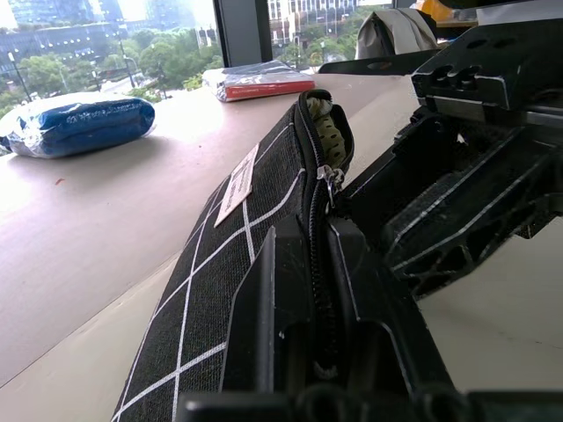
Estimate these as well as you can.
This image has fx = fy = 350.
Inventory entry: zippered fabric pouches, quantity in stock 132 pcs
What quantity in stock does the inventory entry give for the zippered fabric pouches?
132 pcs

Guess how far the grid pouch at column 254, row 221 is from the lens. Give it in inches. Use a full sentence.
The distance from the camera to the grid pouch at column 254, row 221 is 5.2 inches.

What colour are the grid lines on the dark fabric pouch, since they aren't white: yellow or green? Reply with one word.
White

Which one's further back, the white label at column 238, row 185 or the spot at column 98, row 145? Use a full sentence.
Given the white label at column 238, row 185 and the spot at column 98, row 145, the farther one from the lens is the spot at column 98, row 145.

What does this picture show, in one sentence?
It shows a black gripper at a dark, zippered fabric pouch with plastic-wrapped packages on a pale surface by a window.

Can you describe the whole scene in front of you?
A black zippered pouch with a white grid pattern is at my gripper, above a pale surface. Behind it are a blue and white plastic package and a flat package with a red edge. Large windows in the background look out on trees and buildings.

